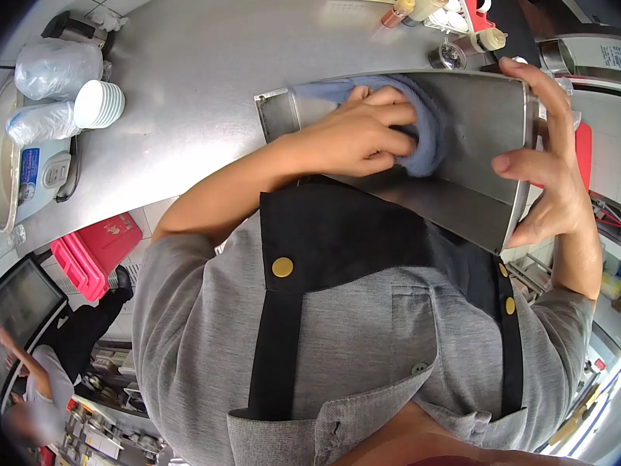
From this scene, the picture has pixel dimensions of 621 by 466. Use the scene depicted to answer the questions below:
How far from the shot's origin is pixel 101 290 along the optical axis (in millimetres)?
836

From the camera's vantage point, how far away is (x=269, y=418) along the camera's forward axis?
11.1 centimetres

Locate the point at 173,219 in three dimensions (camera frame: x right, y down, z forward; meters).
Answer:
(-0.168, -0.017, 0.258)

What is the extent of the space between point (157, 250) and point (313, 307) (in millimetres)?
191

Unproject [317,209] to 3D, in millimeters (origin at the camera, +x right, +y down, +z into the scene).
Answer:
(6, -20, 197)

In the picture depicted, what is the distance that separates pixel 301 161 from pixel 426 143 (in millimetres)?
131

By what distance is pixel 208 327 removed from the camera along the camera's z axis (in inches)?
5.80

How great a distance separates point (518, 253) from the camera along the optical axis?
1.825m

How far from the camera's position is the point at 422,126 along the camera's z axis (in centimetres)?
19.2

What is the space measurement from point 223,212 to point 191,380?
0.590ft

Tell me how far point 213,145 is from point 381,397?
0.532 meters

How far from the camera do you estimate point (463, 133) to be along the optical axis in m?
0.195

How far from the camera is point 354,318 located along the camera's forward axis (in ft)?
0.485

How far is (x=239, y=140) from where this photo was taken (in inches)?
18.81

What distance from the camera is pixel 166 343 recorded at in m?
0.142

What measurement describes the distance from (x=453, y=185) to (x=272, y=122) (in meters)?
0.355

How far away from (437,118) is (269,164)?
0.190 meters

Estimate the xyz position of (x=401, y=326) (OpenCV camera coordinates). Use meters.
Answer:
(0.057, 0.060, 0.136)
